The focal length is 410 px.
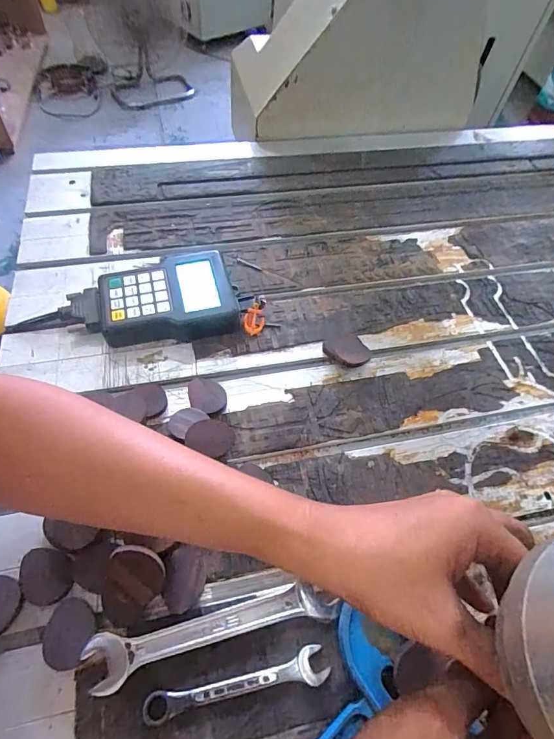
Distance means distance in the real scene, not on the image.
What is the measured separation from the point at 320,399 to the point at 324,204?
332 millimetres

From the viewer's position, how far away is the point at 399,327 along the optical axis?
49.4 centimetres

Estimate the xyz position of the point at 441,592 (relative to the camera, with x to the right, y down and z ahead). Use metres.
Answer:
(0.076, 0.103, 0.195)

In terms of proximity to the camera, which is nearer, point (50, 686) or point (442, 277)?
point (50, 686)

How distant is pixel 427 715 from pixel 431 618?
5.2 cm

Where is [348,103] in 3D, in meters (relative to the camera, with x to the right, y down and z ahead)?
(0.122, -0.458, 0.693)

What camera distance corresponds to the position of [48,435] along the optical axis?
0.250 metres

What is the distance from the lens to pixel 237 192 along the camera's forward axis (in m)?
0.608

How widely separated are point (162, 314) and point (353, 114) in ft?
1.768

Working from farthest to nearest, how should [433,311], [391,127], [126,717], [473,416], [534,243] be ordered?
[391,127] > [534,243] > [433,311] > [473,416] > [126,717]

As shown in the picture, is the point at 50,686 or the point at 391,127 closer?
the point at 50,686

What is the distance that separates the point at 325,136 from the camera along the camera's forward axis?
72.1 cm

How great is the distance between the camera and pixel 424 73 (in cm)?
68.1

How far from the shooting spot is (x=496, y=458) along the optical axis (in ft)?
1.361

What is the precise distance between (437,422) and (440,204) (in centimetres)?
38.5

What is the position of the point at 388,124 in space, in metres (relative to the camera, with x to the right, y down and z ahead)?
(0.200, -0.443, 0.727)

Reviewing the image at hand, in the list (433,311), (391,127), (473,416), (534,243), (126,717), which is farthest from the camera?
(391,127)

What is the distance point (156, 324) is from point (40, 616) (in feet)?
0.904

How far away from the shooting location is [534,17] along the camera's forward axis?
975mm

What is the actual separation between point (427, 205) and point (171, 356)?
460mm

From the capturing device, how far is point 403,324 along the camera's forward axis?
0.498m

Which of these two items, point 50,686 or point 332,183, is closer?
point 50,686

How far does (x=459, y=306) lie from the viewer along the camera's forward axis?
0.523 m
